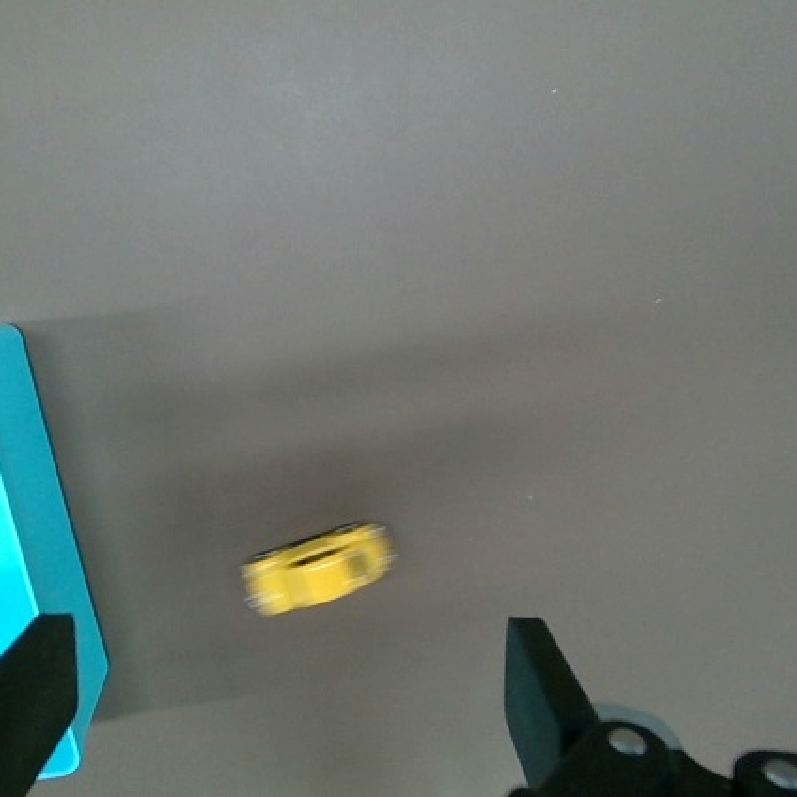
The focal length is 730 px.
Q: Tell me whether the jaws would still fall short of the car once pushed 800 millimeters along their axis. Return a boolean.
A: false
